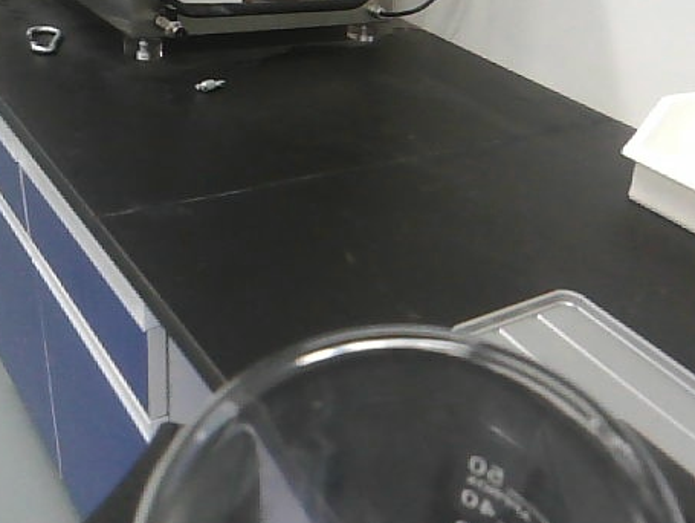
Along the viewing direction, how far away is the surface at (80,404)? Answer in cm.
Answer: 103.9 centimeters
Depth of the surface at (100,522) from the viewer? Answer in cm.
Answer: 9.2 centimeters
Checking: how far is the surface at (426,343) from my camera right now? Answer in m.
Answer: 0.108 meters
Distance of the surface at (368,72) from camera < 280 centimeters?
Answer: yes
